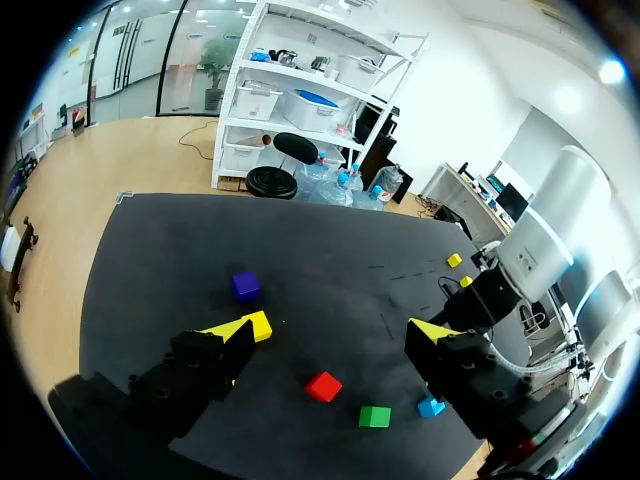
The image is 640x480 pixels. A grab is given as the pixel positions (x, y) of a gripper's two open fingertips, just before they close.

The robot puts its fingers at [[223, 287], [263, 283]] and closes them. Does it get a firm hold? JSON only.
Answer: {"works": true}

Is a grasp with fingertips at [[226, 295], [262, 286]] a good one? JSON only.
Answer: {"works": true}

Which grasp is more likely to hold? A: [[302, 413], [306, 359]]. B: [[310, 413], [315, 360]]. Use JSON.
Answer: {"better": "B", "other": "slips"}

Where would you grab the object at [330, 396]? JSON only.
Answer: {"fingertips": [[304, 374], [334, 399]]}

